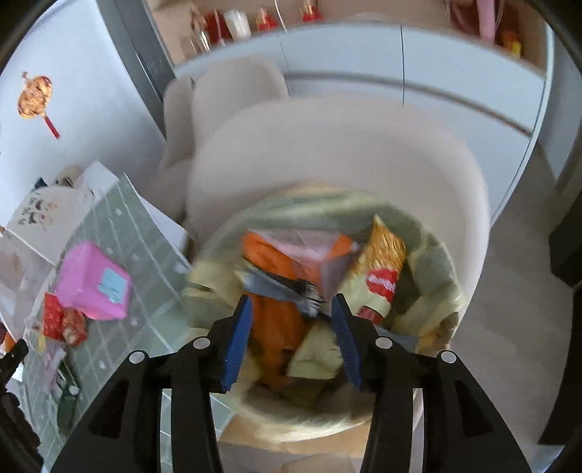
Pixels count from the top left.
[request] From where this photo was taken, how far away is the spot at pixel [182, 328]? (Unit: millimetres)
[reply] 232 mm.
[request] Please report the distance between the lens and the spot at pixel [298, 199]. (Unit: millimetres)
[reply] 226 mm.
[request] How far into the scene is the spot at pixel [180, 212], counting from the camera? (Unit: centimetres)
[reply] 89.0 cm.
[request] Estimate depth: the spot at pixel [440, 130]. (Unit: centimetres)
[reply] 15.2 cm.
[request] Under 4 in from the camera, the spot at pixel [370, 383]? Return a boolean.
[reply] True
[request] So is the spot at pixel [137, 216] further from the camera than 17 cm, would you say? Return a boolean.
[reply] True
